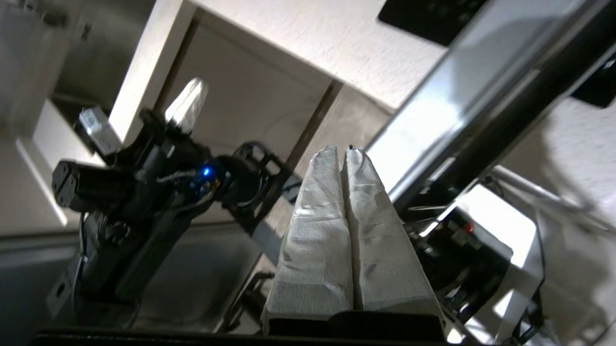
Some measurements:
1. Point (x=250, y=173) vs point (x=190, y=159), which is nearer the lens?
point (x=190, y=159)
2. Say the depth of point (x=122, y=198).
42.9 cm
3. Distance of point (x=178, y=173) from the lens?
44.6 cm
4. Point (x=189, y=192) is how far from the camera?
46.0 cm
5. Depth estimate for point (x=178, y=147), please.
43.2 cm
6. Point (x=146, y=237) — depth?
46.4 cm
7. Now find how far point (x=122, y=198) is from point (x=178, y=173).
8.0 cm
